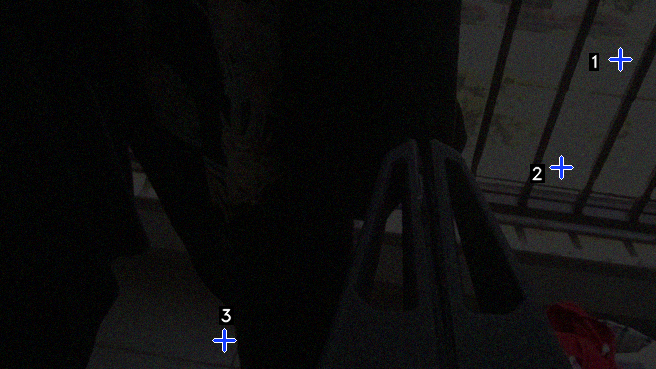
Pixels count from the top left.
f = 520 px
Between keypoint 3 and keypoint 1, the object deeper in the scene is keypoint 3.
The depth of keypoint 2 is 112 centimeters.
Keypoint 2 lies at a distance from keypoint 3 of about 90 centimeters.
